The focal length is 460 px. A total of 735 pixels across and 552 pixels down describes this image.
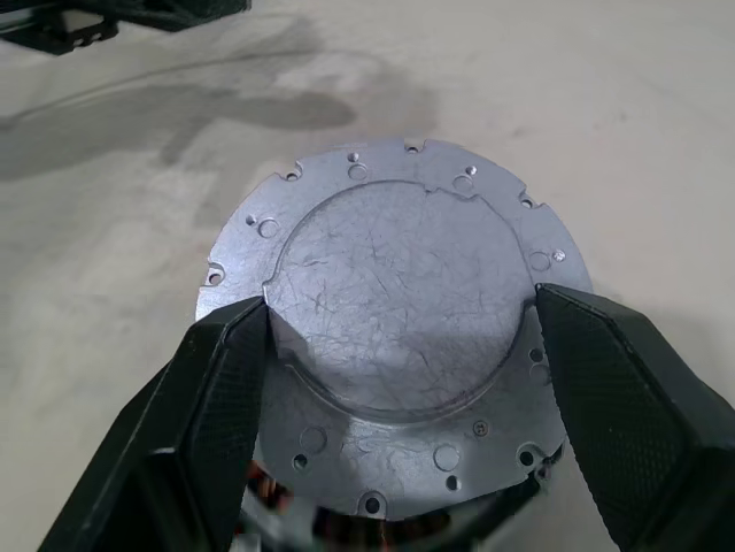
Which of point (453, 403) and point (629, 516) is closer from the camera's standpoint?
point (629, 516)

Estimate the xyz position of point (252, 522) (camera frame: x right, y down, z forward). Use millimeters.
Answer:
(-27, 62, 111)

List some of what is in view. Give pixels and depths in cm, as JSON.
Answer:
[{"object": "round silver lid", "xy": [392, 230], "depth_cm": 10.4}]

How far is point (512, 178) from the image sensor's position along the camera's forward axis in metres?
0.11

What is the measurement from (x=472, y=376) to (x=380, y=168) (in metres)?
0.05

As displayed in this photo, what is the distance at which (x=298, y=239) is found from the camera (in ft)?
0.34

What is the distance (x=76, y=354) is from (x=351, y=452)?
119 millimetres

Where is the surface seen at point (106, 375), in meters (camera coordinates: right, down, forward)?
(-0.085, 0.034, 0.149)

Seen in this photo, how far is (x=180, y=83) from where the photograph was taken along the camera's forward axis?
26.4cm

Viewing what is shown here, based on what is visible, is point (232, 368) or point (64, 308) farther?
point (64, 308)

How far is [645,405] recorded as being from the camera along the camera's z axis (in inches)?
2.48

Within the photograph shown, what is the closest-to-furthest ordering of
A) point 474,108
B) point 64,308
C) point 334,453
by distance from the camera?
point 334,453 < point 64,308 < point 474,108

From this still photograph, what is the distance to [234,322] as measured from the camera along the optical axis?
0.08m

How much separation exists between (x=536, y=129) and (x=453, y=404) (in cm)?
16.2

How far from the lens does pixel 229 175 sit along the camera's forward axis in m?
0.21

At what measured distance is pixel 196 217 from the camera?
193 mm

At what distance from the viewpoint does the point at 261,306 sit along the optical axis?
0.09m

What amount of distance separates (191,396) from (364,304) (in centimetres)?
4.3
